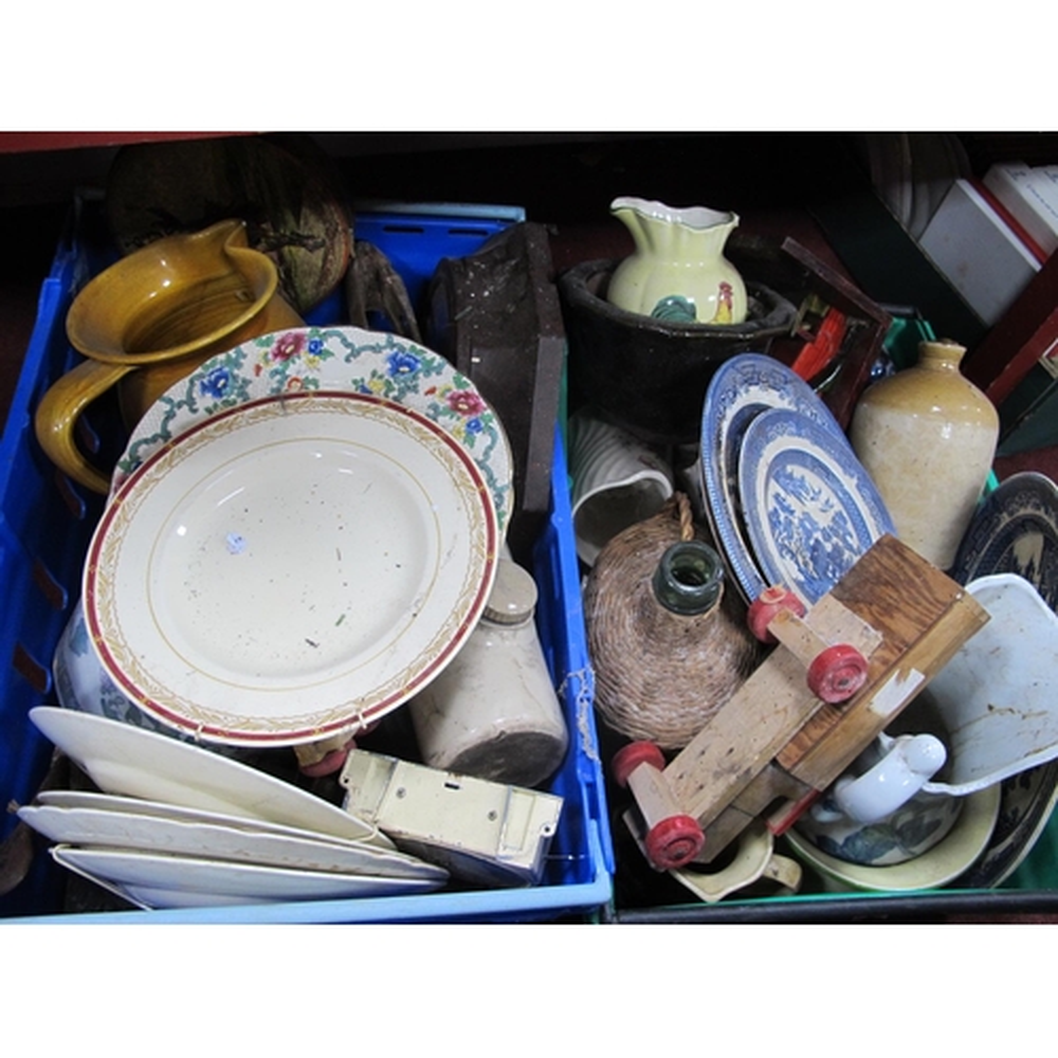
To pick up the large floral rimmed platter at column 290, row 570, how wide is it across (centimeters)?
26.6 cm

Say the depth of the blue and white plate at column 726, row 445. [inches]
38.4 in

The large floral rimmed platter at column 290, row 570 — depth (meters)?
0.898 m

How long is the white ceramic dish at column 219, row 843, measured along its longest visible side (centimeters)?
24.1 cm

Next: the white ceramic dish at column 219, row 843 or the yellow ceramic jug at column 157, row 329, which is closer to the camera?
The white ceramic dish

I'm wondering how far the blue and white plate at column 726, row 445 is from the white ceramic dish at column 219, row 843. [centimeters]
43.7 cm

